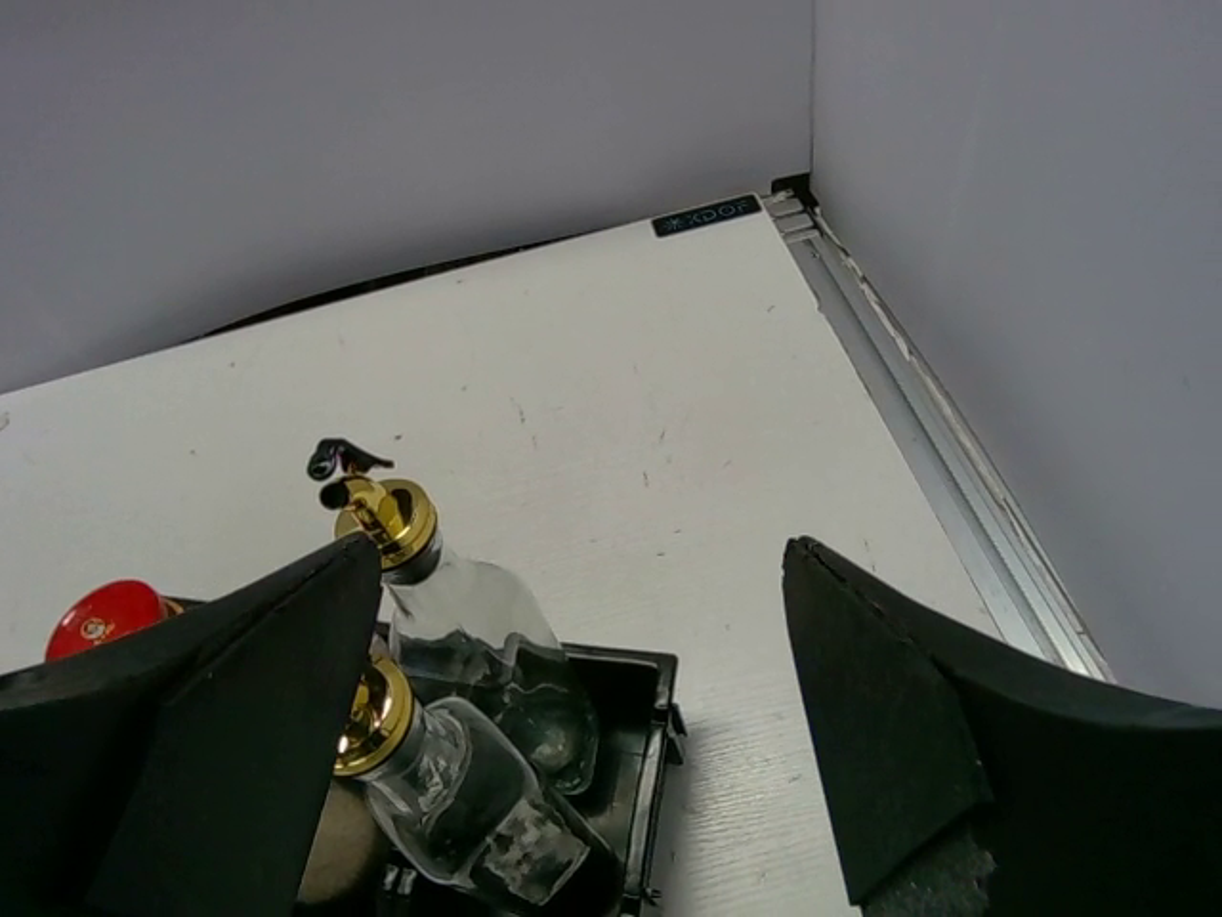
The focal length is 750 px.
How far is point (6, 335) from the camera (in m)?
0.78
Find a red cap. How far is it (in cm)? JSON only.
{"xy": [125, 606], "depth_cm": 41.8}
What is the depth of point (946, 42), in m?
0.48
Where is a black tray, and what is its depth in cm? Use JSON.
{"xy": [631, 682], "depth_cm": 42.2}
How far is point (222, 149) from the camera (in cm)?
68.0
